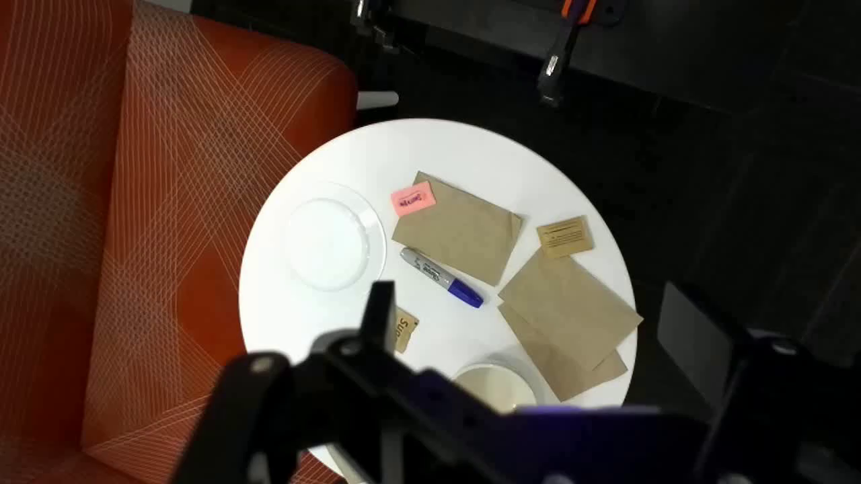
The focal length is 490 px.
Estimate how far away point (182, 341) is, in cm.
114.5
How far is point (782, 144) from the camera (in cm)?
126.1
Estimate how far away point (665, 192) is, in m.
1.354
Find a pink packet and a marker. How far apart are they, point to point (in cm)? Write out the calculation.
Pink packet: pixel (414, 199), depth ≈ 69.4 cm
Marker: pixel (453, 284), depth ≈ 69.3 cm
Offset across the image ≈ 13.2 cm
Depth offset = 69.4 - 69.3 = 0.1 cm
Distance = √(offset across the image² + depth offset²) = √(13.2² + 0.1²) = 13.2 cm
